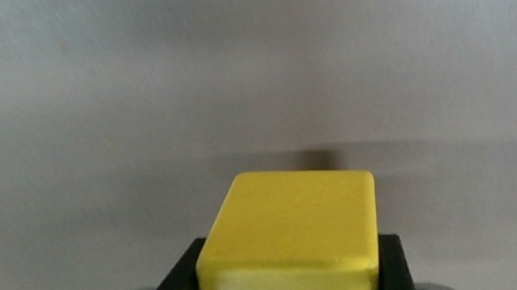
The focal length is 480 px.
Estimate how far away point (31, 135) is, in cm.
20.6
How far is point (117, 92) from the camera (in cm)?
20.0
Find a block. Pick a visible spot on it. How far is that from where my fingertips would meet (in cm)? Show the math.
Where the fingertips would meet: at (295, 258), depth ≈ 16.4 cm
Block: at (289, 258), depth ≈ 12.9 cm
Ahead = object depth − fingertip depth = 12.9 − 16.4 = -3.5 cm
Right of the fingertips ≈ 0.1 cm
Down from the fingertips ≈ -1.3 cm
Total distance = √(ahead² + right² + down²) = √((-3.5)² + 0.1² + (-1.3)²) = 3.7 cm
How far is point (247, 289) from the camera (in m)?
0.13
